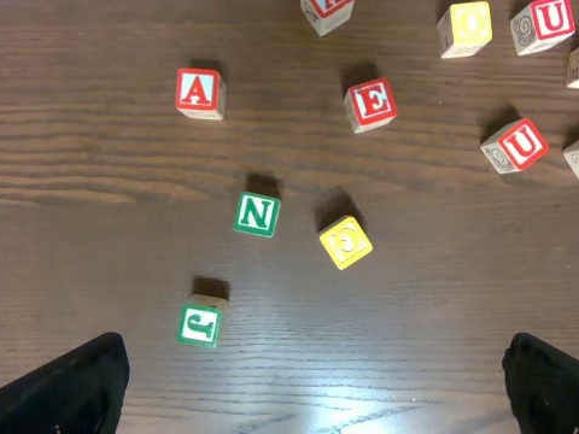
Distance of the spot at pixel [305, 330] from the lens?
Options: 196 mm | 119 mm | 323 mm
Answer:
323 mm
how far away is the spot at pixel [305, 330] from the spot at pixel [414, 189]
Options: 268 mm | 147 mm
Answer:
147 mm
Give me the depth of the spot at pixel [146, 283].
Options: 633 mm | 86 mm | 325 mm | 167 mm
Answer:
325 mm
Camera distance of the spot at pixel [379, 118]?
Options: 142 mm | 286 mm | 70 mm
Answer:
286 mm
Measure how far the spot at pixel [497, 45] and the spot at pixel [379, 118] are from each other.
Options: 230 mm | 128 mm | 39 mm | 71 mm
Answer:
128 mm
